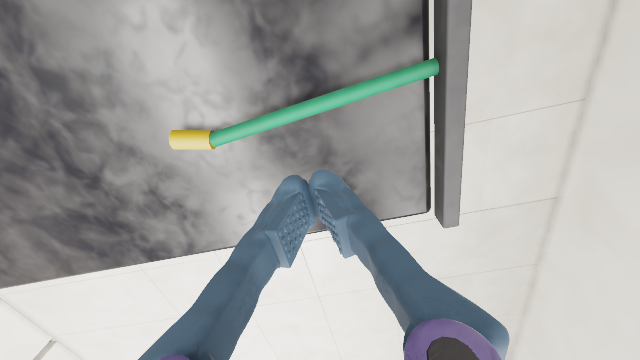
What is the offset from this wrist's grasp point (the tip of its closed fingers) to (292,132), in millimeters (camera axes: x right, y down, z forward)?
(-27, -61, 141)

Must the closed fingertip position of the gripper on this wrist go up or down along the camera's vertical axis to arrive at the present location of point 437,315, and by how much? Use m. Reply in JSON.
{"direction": "down", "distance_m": 0.024}

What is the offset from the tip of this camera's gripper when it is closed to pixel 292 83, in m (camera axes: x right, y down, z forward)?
(-0.024, -0.106, 0.116)

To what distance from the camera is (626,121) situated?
1076 mm

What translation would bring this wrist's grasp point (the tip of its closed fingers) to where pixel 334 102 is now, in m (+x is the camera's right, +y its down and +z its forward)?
(0.018, -0.085, 0.109)

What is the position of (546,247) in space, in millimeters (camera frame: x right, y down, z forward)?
(1554, 463, 1684)

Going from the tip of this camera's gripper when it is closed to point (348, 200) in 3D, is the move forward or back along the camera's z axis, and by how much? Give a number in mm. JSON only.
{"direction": "back", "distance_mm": 30}

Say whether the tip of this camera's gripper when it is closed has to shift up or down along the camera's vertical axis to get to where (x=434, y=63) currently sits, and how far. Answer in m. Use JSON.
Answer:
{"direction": "up", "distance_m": 0.116}

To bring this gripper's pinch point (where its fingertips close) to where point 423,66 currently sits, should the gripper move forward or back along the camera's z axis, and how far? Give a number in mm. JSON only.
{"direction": "forward", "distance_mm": 95}

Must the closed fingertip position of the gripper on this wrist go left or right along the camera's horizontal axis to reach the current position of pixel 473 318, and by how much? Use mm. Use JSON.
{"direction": "right", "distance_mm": 38}

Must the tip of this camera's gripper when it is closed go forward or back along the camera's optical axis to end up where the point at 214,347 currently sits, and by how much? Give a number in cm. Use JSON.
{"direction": "back", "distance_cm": 6.5}

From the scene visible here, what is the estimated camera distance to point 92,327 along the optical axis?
7.106 ft

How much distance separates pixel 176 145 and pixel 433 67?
27.0 centimetres

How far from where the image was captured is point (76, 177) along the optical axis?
304 mm

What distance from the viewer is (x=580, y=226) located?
4.586 ft

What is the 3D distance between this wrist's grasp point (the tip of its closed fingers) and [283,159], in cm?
16.5

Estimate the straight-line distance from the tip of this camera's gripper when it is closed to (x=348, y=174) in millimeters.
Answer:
172

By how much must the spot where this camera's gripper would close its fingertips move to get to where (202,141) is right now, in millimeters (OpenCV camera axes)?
(-120, -48, 124)
